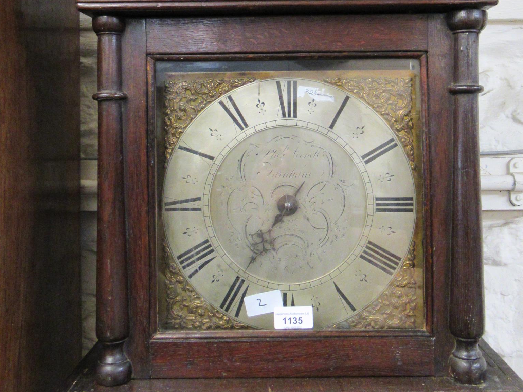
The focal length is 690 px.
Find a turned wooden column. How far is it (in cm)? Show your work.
Pixel: (467, 205)
Opposite edges: (464, 11), (467, 383)
Span in pixels = sqrt((467 - 464)^2 + (383 - 11)^2) = 372 px
Real span ≈ 38.5 cm
Depth = focal length * real span / span in pixels = 690 * 38.5 / 372 = 71.4 cm
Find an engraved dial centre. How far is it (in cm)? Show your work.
Pixel: (288, 205)
Opposite edges: (252, 132), (323, 276)
Span in pixels = sqrt((323 - 252)^2 + (276 - 132)^2) = 161 px
Real span ≈ 17.4 cm
Depth = focal length * real span / span in pixels = 690 * 17.4 / 161 = 74.6 cm
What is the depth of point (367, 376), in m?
0.73
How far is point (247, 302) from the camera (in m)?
0.74
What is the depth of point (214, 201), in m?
0.75
